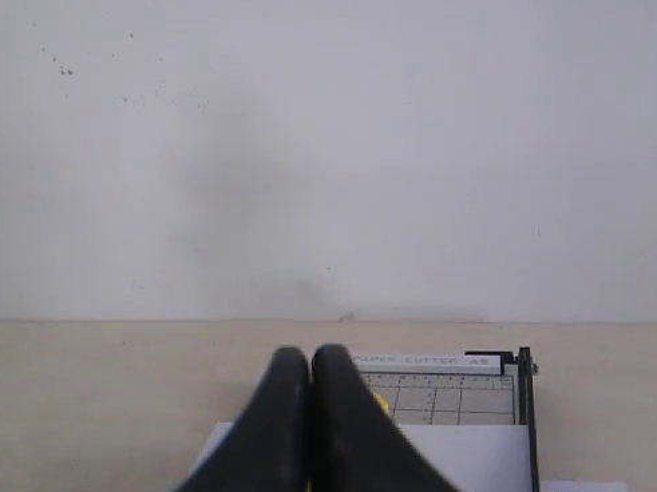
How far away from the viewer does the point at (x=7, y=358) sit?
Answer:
79.9 centimetres
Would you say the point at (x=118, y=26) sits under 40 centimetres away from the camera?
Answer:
no
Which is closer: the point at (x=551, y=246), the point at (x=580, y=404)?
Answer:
the point at (x=580, y=404)
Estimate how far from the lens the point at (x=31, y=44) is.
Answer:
71.6 centimetres
